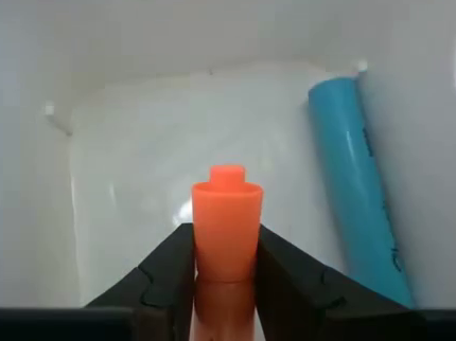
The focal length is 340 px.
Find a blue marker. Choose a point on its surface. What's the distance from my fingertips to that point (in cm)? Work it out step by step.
Where the fingertips would meet: at (224, 241), depth ≈ 11.0 cm
Blue marker: at (362, 189), depth ≈ 13.7 cm
Ahead = object depth − fingertip depth = 13.7 − 11.0 = 2.7 cm
Right of the fingertips ≈ 5.8 cm
Down from the fingertips ≈ -1.6 cm
Total distance = √(ahead² + right² + down²) = √(2.7² + 5.8² + (-1.6)²) = 6.6 cm
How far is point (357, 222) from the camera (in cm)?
13.6
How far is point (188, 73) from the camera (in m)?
0.158
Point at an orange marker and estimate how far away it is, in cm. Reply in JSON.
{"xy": [227, 226], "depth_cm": 8.4}
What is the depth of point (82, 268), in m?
0.139
